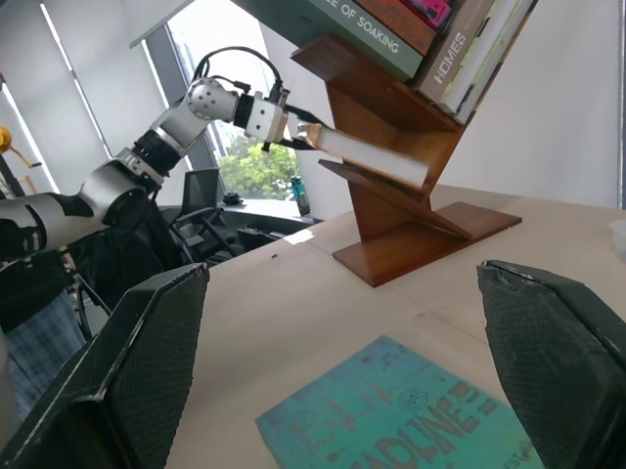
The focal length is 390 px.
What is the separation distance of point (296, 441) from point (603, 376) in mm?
311

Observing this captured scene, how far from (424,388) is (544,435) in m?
0.29

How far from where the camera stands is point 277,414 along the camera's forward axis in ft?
1.17

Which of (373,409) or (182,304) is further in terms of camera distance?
(373,409)

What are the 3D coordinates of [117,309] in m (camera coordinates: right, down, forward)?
(-0.036, 0.014, 0.073)

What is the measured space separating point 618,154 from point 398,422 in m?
0.70

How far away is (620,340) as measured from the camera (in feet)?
0.20

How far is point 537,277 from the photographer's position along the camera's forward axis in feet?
0.26

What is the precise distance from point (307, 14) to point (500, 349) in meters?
0.45

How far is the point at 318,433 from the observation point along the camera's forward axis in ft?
1.07

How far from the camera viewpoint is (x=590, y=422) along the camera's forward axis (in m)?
0.06

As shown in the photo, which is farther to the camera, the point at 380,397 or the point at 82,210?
the point at 82,210

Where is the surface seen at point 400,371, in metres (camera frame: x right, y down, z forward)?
(0.088, 0.130, 0.362)

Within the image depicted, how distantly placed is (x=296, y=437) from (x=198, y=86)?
1.363 feet

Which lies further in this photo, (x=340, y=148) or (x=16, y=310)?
(x=16, y=310)

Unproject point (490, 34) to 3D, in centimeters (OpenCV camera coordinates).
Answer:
(24.0, -26.2, 50.2)

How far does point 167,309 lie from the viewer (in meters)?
0.08

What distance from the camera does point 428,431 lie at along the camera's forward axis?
0.30 m

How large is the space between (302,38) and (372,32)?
11.2 centimetres

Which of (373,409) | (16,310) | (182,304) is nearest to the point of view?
(182,304)

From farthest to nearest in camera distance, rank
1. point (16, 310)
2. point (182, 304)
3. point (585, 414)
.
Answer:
point (16, 310), point (182, 304), point (585, 414)

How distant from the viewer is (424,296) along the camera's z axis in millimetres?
493

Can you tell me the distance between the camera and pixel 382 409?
32.7cm
